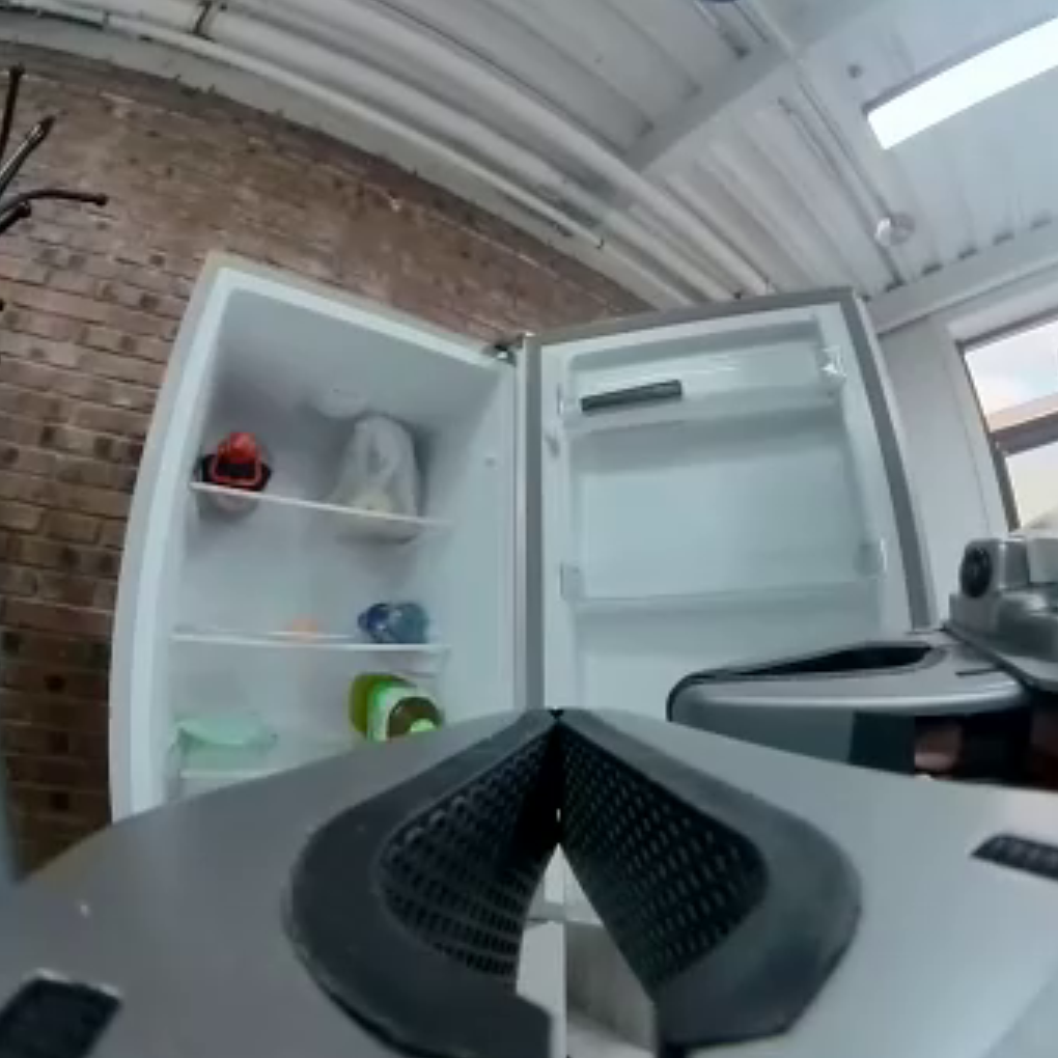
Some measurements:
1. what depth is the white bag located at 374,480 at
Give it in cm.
81.7 cm
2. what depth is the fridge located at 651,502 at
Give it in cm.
56.9 cm
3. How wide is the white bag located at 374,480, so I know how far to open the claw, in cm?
14.6 cm
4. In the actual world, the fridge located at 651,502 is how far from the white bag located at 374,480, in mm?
511 mm
